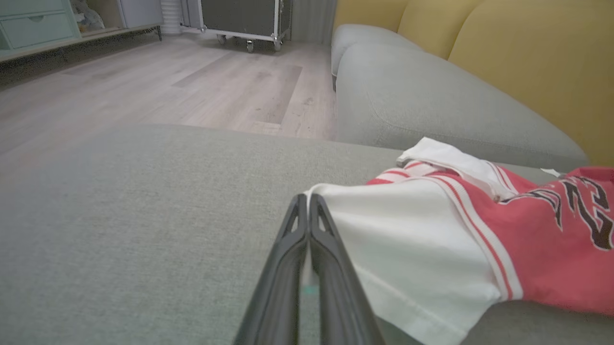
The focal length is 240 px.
Input: Of the sleeve near (402, 239) and the point at (59, 89), which lies nearer to the camera? Reply in plain English.
Output: Depth-wise, of the sleeve near (402, 239) and the point at (59, 89), the nearer is the sleeve near (402, 239).
Input: Now find how far the yellow backrest near (528, 63) is from the sofa seat near (143, 215). Reply in plain English.
Output: A string stretched from the sofa seat near (143, 215) to the yellow backrest near (528, 63) would measure 116.9cm.
Input: What depth does the camera see the sofa seat near (143, 215) at? Reply in plain English.
Output: Relative to the camera, the sofa seat near (143, 215) sits at a depth of 19.0cm.
Input: Measure the point at (318, 162) to the point at (76, 90), straight line. Reply in plain English.
Output: Measured point to point, the point at (318, 162) and the point at (76, 90) are 161.2cm apart.
Input: Can you estimate how far the sleeve near (402, 239) is from the garment near (551, 249)? Reply in plain English.
Output: The distance from the garment near (551, 249) to the sleeve near (402, 239) is 13.5cm.
Input: need distance the point at (557, 167) to the point at (350, 217)
Reply in plain English.
Output: Going straight from the point at (557, 167) to the point at (350, 217) covers 67.5cm.
Input: Can you tell me which is farther away, the garment near (551, 249) or the point at (557, 167)? Reply in plain English.
Output: Depth comparison of the garment near (551, 249) and the point at (557, 167): the farther is the point at (557, 167).
